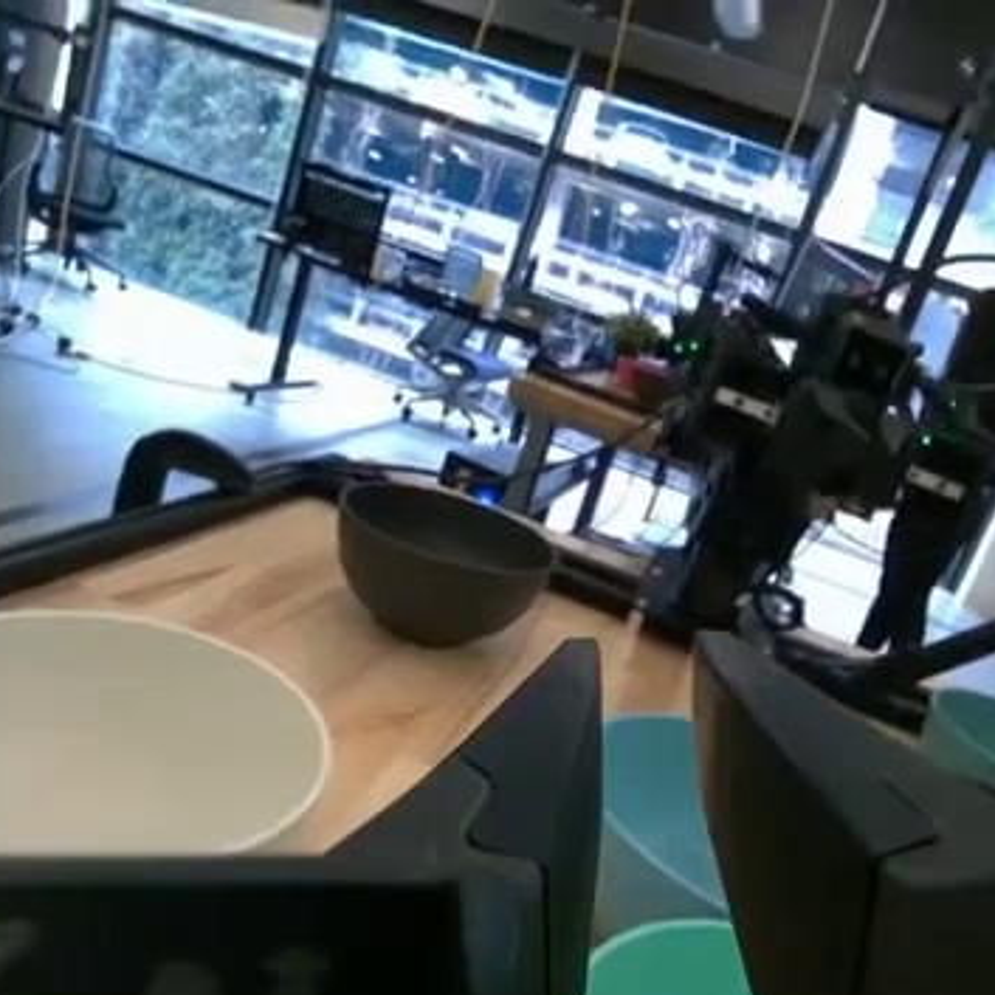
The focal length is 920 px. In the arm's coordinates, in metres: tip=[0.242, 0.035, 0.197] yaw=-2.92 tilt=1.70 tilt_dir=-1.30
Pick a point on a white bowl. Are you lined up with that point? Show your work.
White bowl: pixel (71, 734)
Where the gripper would land, going straight down: below the picture
Error right in the picture ≈ -0.153 m
Error up in the picture ≈ 0.231 m
Picture right, in the arm's axes = (cos(yaw), sin(yaw)) = (cos(-2.92), sin(-2.92)) = (-0.976, -0.220)
Picture up, in the arm's axes = (-sin(yaw), cos(yaw)) = (0.220, -0.976)
Move = error right × picture right + error up × picture up = -0.153 × (-0.976, -0.220) + 0.231 × (0.220, -0.976) = (0.200, -0.192) m
New position = tip + move = (0.242, 0.035) + (0.200, -0.192) = (0.442, -0.157) m
Length of the move = √(0.200² + (-0.192)²) = 0.277 m
Lined up (within 0.02 m)? 0.277 ≥ 0.02, so no
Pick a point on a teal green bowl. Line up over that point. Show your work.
Teal green bowl: pixel (666, 968)
Where the gripper would land, going straight down: below the picture
Error right in the picture ≈ 0.073 m
Error up in the picture ≈ 0.140 m
Picture right, in the arm's axes = (cos(yaw), sin(yaw)) = (cos(-2.92), sin(-2.92)) = (-0.976, -0.220)
Picture up, in the arm's axes = (-sin(yaw), cos(yaw)) = (0.220, -0.976)
Move = error right × picture right + error up × picture up = 0.073 × (-0.976, -0.220) + 0.140 × (0.220, -0.976) = (-0.040, -0.153) m
New position = tip + move = (0.242, 0.035) + (-0.040, -0.153) = (0.202, -0.118) m
Length of the move = √((-0.040)² + (-0.153)²) = 0.158 m
Lined up before moving (within 0.02 m)? 0.158 ≥ 0.02, so no
